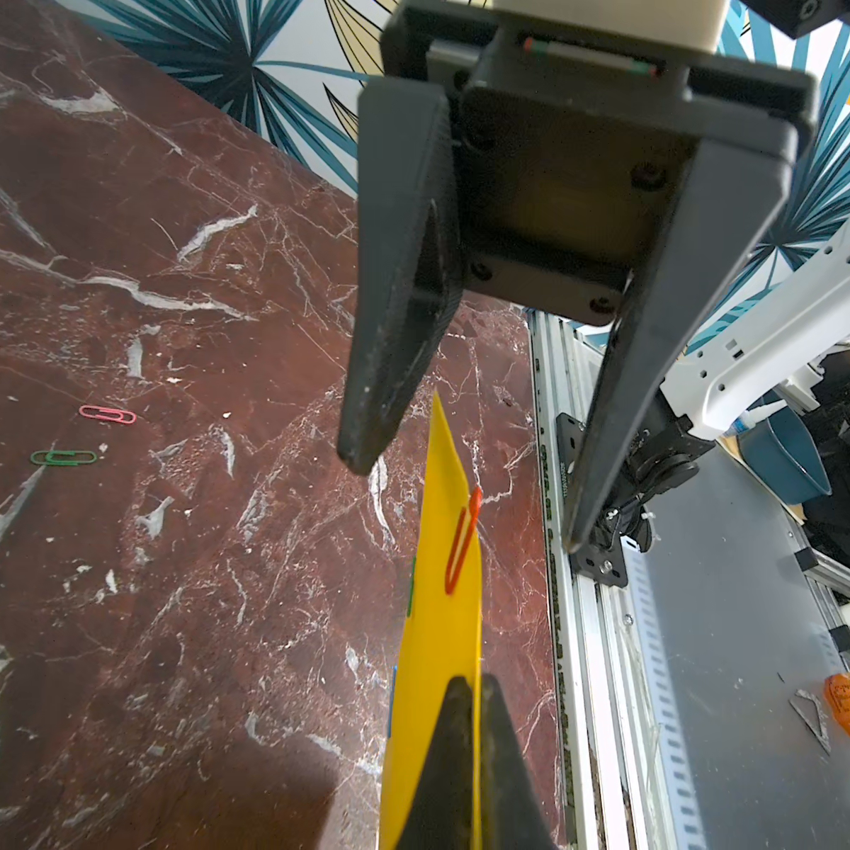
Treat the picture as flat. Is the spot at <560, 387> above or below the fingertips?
The spot at <560, 387> appears above the fingertips in the picture.

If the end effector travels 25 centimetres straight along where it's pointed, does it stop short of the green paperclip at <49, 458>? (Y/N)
N

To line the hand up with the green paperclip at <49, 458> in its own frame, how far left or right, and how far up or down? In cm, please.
Move the gripper 23.5 centimetres to the left and 4.9 centimetres down.

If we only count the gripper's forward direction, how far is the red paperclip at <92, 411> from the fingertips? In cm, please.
About 20.1 centimetres along the axis.

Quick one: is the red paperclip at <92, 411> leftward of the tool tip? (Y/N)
Y

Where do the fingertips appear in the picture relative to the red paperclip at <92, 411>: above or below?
In the picture, the fingertips are below the red paperclip at <92, 411>.

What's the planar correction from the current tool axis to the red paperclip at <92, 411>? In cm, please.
Aligning the claw with the red paperclip at <92, 411> in the gripper's own frame takes 23.2 centimetres to the left and 3.8 centimetres down.

